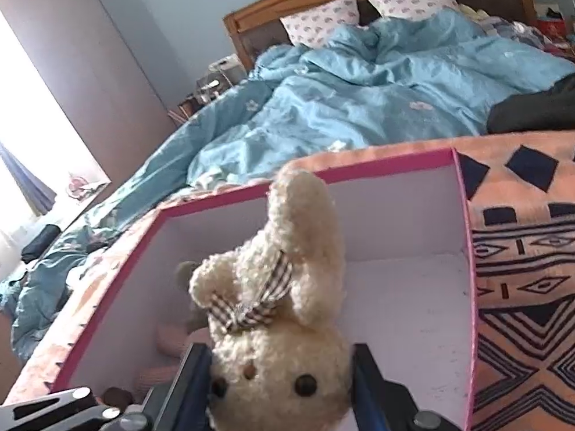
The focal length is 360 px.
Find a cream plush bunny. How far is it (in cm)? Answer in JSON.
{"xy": [278, 365], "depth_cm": 9.9}
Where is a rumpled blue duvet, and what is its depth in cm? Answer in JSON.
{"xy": [379, 92], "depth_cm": 88.1}
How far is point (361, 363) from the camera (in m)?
0.103
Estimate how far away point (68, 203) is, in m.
2.260
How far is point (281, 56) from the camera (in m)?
1.453
